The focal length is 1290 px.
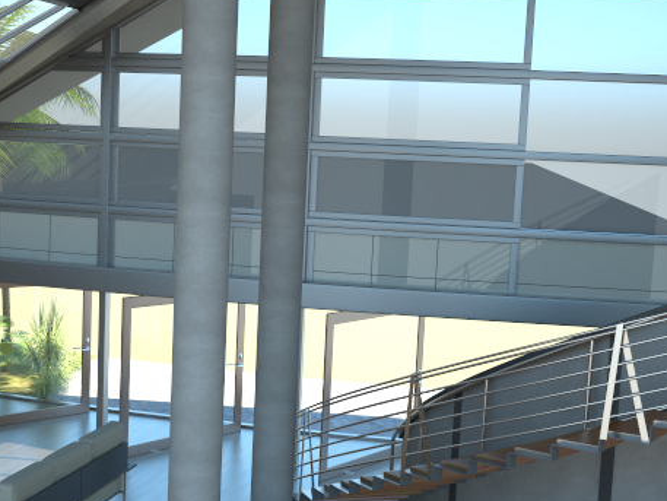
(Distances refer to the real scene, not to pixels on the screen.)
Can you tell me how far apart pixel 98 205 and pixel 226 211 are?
23.6 ft

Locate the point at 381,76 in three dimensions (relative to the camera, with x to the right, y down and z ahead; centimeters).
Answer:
(55, -198, 1495)

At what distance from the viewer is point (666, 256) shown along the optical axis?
14.7 m

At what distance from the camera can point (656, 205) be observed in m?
14.7

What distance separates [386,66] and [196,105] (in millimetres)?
6336

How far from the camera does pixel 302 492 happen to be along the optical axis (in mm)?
11643

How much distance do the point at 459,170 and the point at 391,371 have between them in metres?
2.78

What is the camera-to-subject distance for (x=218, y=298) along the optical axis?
9.00 metres

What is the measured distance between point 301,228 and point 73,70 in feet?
19.1

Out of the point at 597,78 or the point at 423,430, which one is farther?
the point at 597,78

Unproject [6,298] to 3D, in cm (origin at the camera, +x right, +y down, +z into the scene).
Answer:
(-429, 63, 1684)

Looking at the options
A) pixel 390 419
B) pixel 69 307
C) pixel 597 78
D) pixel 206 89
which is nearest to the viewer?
pixel 206 89

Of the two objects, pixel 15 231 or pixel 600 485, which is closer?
pixel 600 485

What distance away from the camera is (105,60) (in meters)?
15.7

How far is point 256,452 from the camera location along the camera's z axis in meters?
11.4

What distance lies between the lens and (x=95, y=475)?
12.5 metres

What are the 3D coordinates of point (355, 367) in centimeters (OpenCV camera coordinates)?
(26, 139, 1534)

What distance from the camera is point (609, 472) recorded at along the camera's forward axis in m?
10.2

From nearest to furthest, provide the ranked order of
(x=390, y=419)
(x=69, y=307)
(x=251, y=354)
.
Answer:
1. (x=390, y=419)
2. (x=69, y=307)
3. (x=251, y=354)

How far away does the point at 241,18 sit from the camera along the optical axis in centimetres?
1526

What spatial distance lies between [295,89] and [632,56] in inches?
201

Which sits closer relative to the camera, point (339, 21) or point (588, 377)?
point (588, 377)

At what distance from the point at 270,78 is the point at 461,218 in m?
4.42
